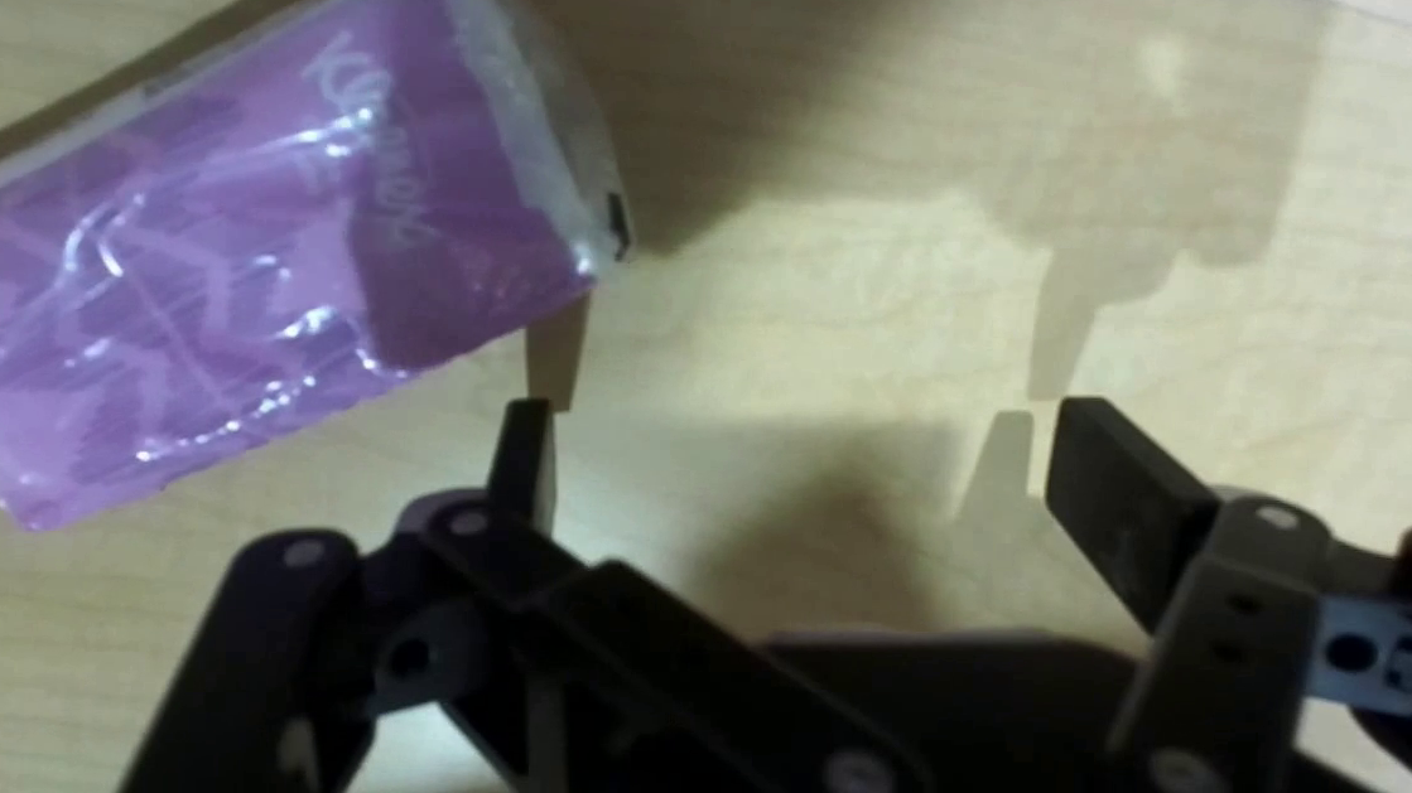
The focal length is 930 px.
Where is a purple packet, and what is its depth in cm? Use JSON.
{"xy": [239, 251], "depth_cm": 14.1}
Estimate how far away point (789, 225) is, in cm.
16.3
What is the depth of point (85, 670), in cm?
18.2
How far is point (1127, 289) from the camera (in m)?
0.17
